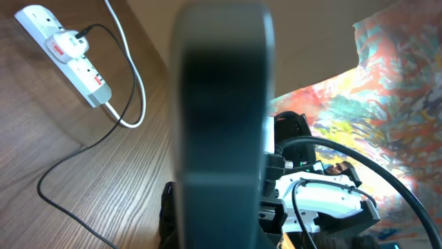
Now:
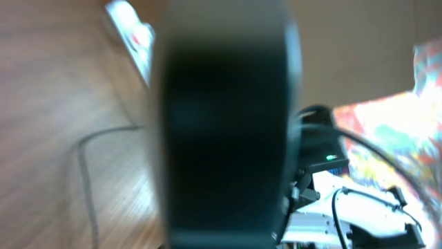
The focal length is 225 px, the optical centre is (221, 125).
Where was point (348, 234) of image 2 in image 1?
[315, 220]
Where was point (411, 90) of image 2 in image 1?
[358, 63]
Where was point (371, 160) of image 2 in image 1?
[332, 131]
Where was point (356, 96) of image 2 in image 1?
[309, 77]
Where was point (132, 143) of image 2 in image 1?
[75, 168]
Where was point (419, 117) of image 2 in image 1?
[367, 86]
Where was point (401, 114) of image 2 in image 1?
[352, 85]
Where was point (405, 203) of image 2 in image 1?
[359, 183]
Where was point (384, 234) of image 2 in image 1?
[344, 215]
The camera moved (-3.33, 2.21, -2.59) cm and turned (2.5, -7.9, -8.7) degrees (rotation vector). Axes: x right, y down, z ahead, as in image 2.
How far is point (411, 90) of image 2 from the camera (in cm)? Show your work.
Same point in image 1: (358, 63)
Lens distortion: small
Corrected for the turn = (358, 63) rotated by (-2.5, 7.9, 8.7) degrees = (411, 93)
Shift in y = 93 - 90 = 3 px, too small to triangulate
Depth ≈ 76.2 cm
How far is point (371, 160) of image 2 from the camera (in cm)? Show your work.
Same point in image 1: (332, 131)
Lens distortion: small
Corrected for the turn = (332, 131) rotated by (-2.5, 7.9, 8.7) degrees = (371, 162)
Shift in y = 162 - 160 = 2 px, too small to triangulate
Depth ≈ 251.5 cm
